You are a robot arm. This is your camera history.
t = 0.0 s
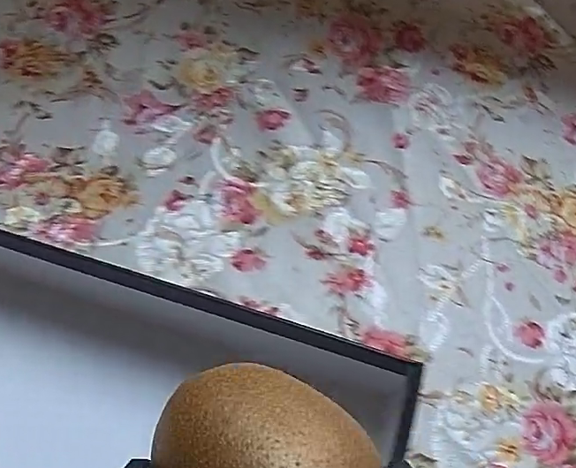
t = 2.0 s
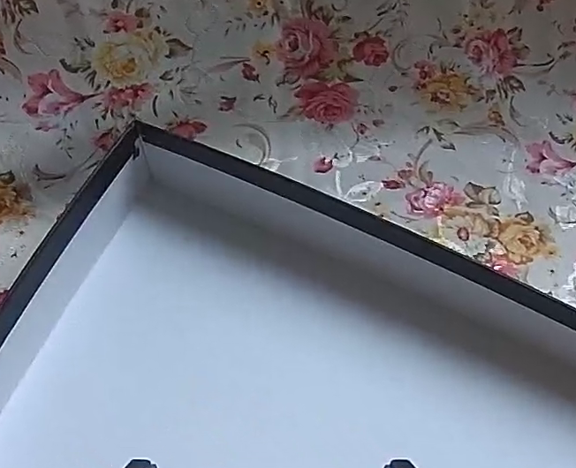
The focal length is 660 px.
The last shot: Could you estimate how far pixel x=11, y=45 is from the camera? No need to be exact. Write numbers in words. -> two hundred fifty-eight millimetres
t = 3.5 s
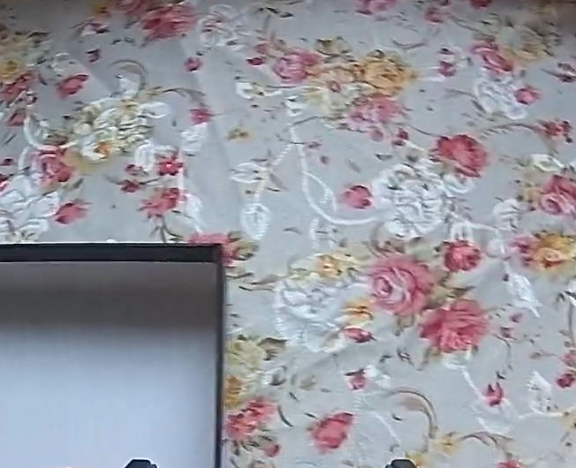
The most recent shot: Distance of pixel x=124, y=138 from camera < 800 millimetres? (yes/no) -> yes
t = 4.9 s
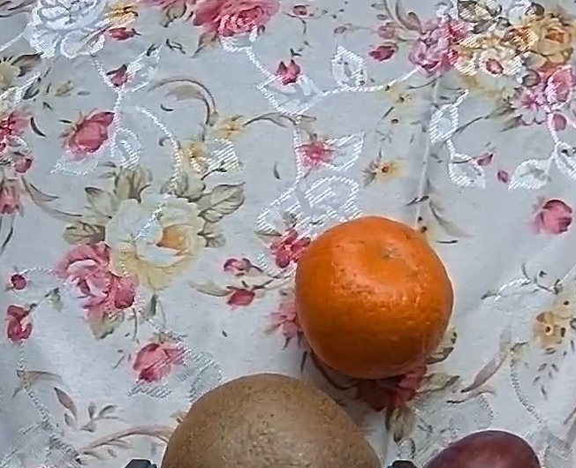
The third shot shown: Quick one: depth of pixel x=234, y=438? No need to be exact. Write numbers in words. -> two hundred forty-nine millimetres
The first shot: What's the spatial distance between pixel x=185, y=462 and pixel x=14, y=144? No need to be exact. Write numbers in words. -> two hundred forty-seven millimetres
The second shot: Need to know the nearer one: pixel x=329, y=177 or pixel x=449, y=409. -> pixel x=449, y=409
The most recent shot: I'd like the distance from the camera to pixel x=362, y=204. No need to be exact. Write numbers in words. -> two hundred six millimetres
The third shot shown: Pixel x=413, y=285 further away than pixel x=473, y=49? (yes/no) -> no
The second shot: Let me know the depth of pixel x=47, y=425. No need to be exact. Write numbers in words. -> two hundred fifty millimetres
